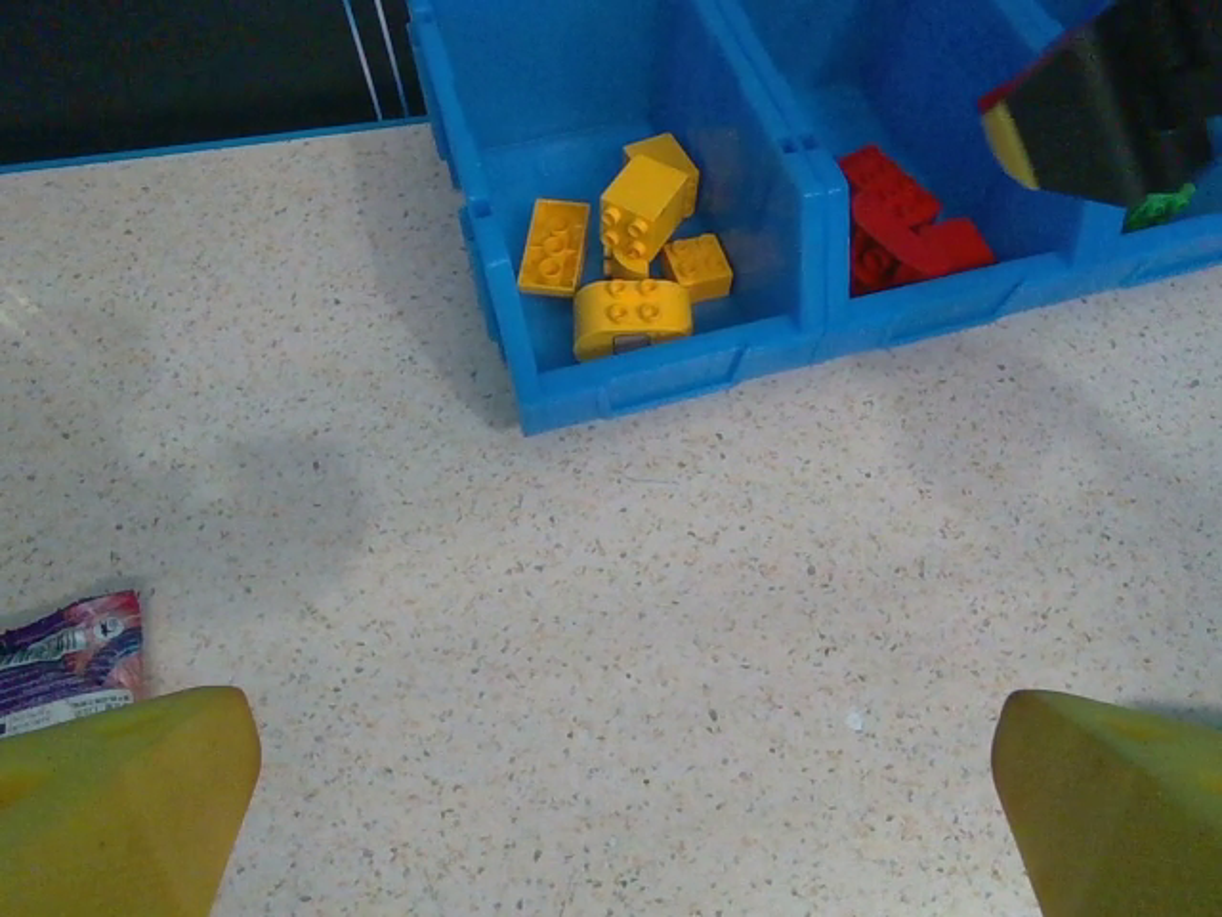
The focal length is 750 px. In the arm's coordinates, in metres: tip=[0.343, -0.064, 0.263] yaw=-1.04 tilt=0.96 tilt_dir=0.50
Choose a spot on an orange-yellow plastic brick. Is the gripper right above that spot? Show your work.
Orange-yellow plastic brick: pixel (554, 258)
Going straight down, the gripper lands at: (596, 815)
Gap right in the image ~ -0.030 m
Gap up in the image ~ 0.283 m
Image right, in the arm's axes = (cos(yaw), sin(yaw)) = (cos(-1.04), sin(-1.04)) = (0.506, -0.862)
Image up, in the arm's axes = (-sin(yaw), cos(yaw)) = (0.862, 0.506)
Move = gap right * image right + gap up * image up = -0.030 * (0.506, -0.862) + 0.283 * (0.862, 0.506) = (0.229, 0.169) m
Goal = tip + move = (0.343, -0.064) + (0.229, 0.169) = (0.572, 0.105) m
Length of the move = sqrt(0.229**2 + 0.169**2) = 0.285 m
Lined up (within 0.02 m)? 0.285 >= 0.02, so no
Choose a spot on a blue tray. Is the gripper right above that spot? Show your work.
Blue tray: pixel (770, 86)
Going straight down, the gripper lands at: (596, 815)
Gap right in the image ~ 0.075 m
Gap up in the image ~ 0.309 m
Image right, in the arm's axes = (cos(yaw), sin(yaw)) = (cos(-1.04), sin(-1.04)) = (0.506, -0.862)
Image up, in the arm's axes = (-sin(yaw), cos(yaw)) = (0.862, 0.506)
Move = gap right * image right + gap up * image up = 0.075 * (0.506, -0.862) + 0.309 * (0.862, 0.506) = (0.304, 0.092) m
Goal = tip + move = (0.343, -0.064) + (0.304, 0.092) = (0.647, 0.028) m
Length of the move = sqrt(0.304**2 + 0.092**2) = 0.318 m
Lined up (within 0.02 m)? 0.318 >= 0.02, so no
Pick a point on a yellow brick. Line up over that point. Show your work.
Yellow brick: pixel (642, 201)
Going straight down, the gripper lands at: (596, 815)
Gap right in the image ~ 0.017 m
Gap up in the image ~ 0.283 m
Image right, in the arm's axes = (cos(yaw), sin(yaw)) = (cos(-1.04), sin(-1.04)) = (0.506, -0.862)
Image up, in the arm's axes = (-sin(yaw), cos(yaw)) = (0.862, 0.506)
Move = gap right * image right + gap up * image up = 0.017 * (0.506, -0.862) + 0.283 * (0.862, 0.506) = (0.253, 0.129) m
Goal = tip + move = (0.343, -0.064) + (0.253, 0.129) = (0.596, 0.065) m
Length of the move = sqrt(0.253**2 + 0.129**2) = 0.284 m
Lined up before moving (within 0.02 m)? 0.284 >= 0.02, so no
